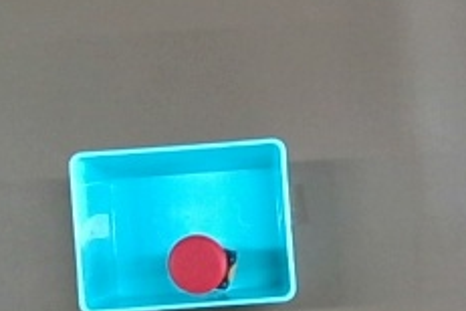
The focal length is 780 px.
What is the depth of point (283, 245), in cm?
56.4
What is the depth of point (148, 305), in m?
0.533
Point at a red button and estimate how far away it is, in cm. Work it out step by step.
Location: (196, 259)
Edges: (168, 264), (228, 264)
Size in pixels = 228 − 168 = 60 px
True size ≈ 3.9 cm
Distance from the camera = focal length × true size / size in pixels = 780 × 3.9 / 60 = 50.7 cm
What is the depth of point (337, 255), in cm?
58.7
